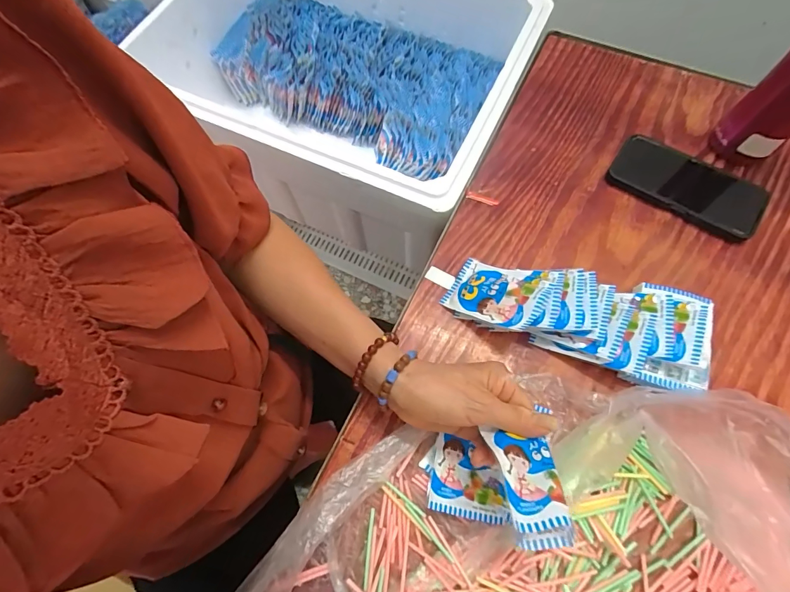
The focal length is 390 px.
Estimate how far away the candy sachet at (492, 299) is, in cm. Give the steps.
Edge pixels: (449, 288), (548, 303)
True span ≈ 10.6 cm
Span in pixels = √((548 - 449)² + (303 - 288)²) = 100 px
Distance from the camera = focal length · true span / span in pixels = 390 · 10.6 / 100 = 41.3 cm
